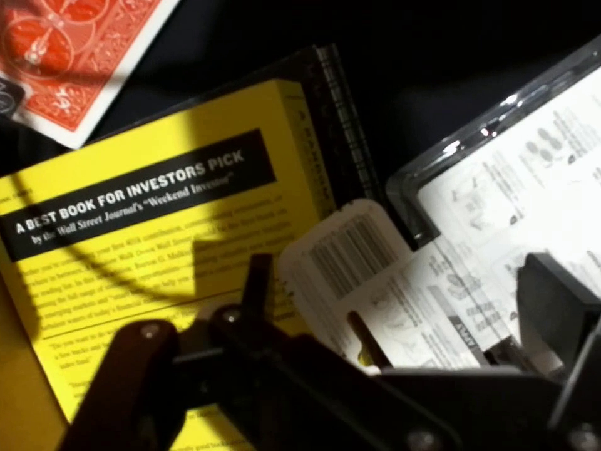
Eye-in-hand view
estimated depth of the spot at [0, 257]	20 centimetres
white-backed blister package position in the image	[555, 169]
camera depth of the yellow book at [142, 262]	19 centimetres
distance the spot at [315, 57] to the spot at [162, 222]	9 centimetres
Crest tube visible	N
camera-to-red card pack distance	19 centimetres
